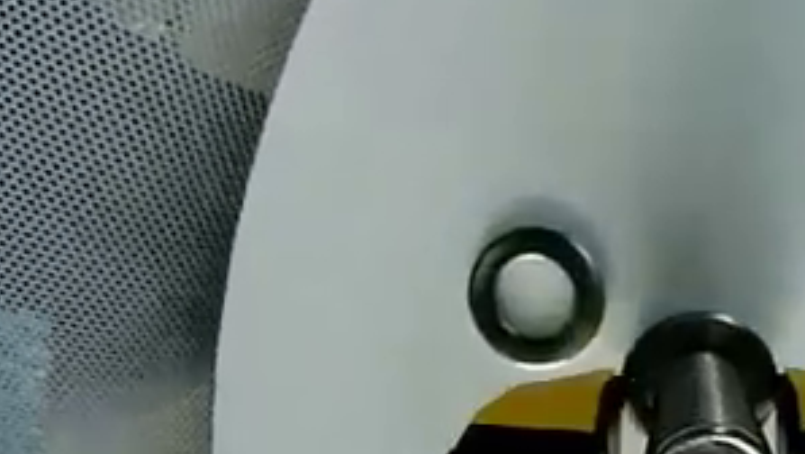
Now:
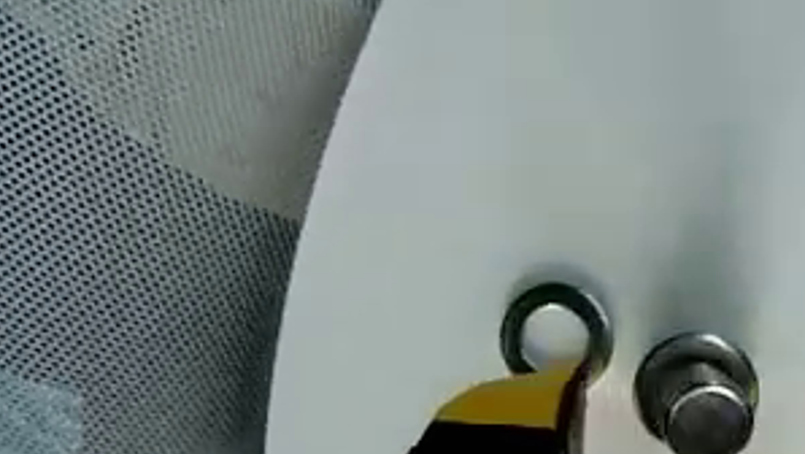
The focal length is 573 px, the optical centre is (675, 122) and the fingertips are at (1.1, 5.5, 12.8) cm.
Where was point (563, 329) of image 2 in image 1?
[545, 283]
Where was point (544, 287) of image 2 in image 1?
[526, 231]
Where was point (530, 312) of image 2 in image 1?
[508, 259]
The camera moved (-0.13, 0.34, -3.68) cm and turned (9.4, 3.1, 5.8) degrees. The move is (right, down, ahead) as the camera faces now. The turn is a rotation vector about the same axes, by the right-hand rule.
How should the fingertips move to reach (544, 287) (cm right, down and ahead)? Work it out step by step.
In image 1: (526, 231)
Lens distortion: too large to triangulate
Estimated depth ≈ 17.3 cm
Right of the camera ≈ -4.2 cm
Down from the camera ≈ 5.3 cm
Offset = (right, down, depth) - fingertips = (-4.2, 5.3, 17.3) - (1.1, 5.5, 12.8) = (-5.3, -0.2, 4.5) cm
If I closed now, would that point be between the fingertips? no
